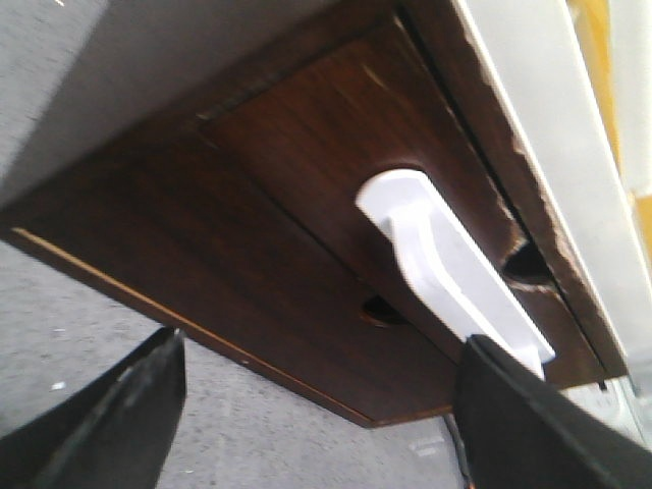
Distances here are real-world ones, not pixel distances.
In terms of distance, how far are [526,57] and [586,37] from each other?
2.1 centimetres

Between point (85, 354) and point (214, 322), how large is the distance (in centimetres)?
6.8

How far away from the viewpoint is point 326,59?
159 millimetres

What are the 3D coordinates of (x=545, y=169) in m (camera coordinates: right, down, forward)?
(0.089, -0.022, 0.207)

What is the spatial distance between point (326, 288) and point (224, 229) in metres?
0.067

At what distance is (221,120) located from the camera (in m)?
0.177

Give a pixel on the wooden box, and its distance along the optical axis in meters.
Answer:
(205, 246), 0.231 meters

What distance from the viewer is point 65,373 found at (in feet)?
0.768

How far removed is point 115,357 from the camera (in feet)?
0.849

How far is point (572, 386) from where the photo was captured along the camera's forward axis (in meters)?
0.359

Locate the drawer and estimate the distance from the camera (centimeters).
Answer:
(336,173), 19.6 centimeters

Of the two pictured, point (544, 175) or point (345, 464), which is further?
point (345, 464)

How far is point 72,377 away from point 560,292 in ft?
0.815

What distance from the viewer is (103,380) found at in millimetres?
87

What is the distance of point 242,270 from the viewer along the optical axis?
0.810ft

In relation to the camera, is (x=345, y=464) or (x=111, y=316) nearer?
(x=111, y=316)

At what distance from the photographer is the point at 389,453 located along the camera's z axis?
1.573 feet

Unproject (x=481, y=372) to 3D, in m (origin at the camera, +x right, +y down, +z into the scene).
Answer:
(0.031, 0.030, 0.101)

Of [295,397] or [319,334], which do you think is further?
[295,397]
